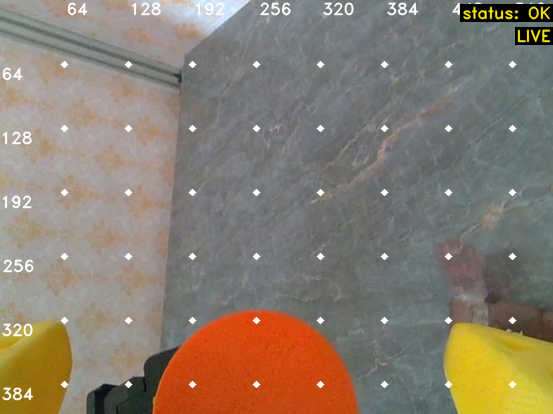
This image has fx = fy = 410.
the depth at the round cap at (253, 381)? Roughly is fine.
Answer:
approx. 10 centimetres
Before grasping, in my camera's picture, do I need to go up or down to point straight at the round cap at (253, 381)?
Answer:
down
